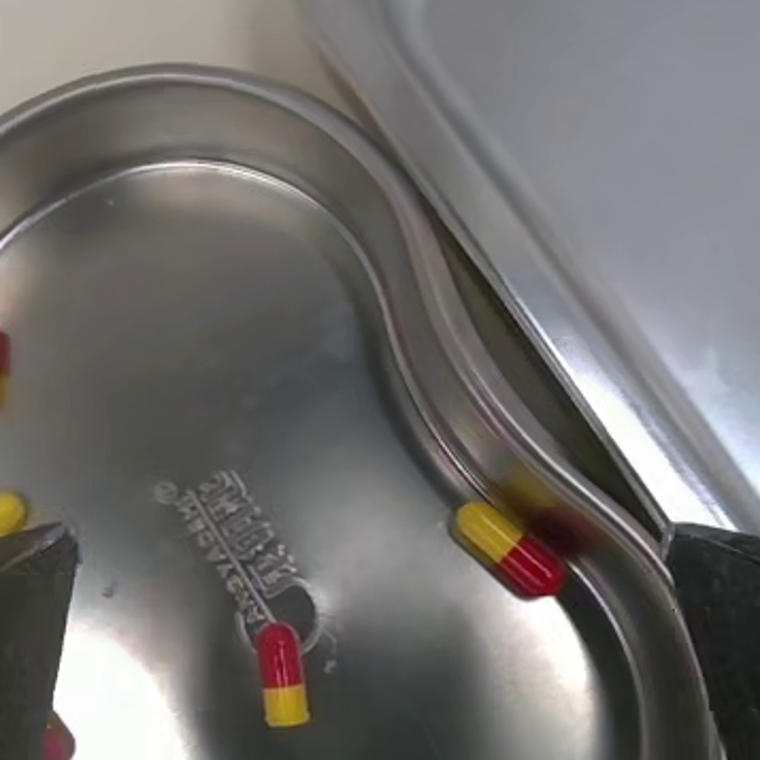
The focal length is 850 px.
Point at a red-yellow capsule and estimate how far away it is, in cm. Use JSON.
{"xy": [284, 675], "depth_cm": 15.7}
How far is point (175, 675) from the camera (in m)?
0.161
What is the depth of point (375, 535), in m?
0.165
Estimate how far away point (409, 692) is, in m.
0.157
